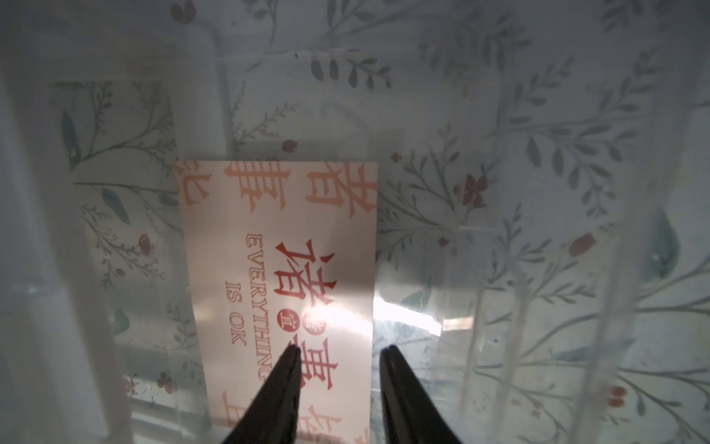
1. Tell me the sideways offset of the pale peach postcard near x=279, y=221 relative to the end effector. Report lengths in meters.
Left: 0.031 m
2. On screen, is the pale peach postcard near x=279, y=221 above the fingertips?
Yes
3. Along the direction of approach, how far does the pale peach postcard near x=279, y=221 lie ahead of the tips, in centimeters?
Around 4.0 cm
